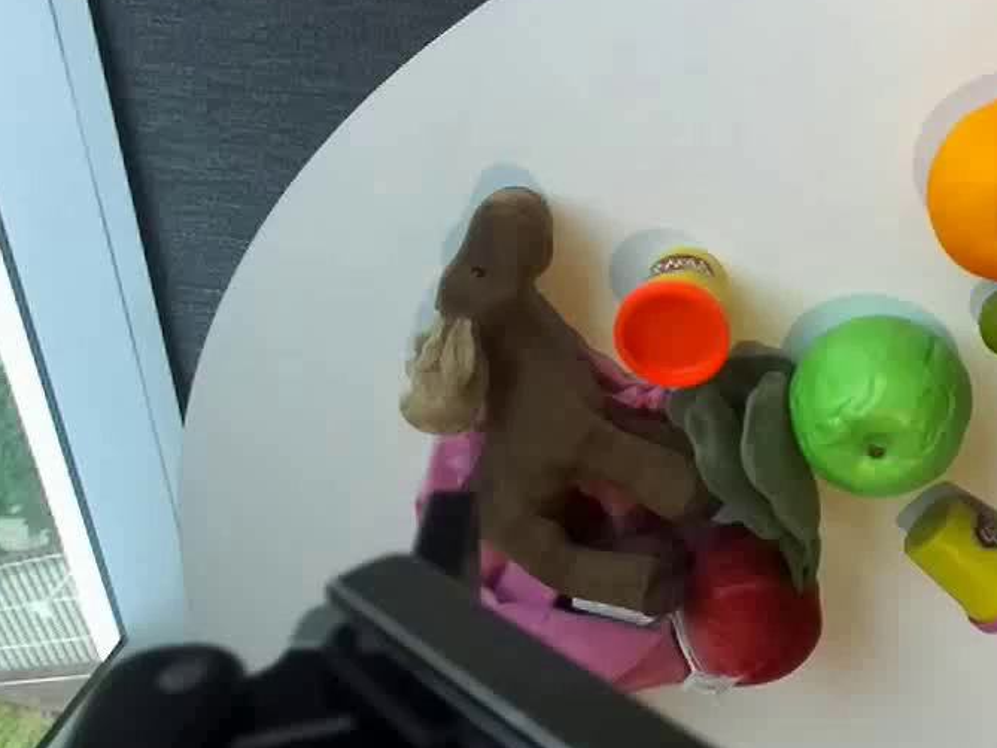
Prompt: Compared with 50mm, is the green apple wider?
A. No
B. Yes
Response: B

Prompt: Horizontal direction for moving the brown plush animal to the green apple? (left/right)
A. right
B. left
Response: A

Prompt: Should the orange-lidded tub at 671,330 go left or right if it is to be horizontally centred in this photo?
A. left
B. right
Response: A

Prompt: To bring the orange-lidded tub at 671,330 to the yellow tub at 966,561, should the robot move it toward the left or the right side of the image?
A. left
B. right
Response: B

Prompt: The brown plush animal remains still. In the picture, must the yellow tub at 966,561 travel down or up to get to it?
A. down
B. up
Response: B

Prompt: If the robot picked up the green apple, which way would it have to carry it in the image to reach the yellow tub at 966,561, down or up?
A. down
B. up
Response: A

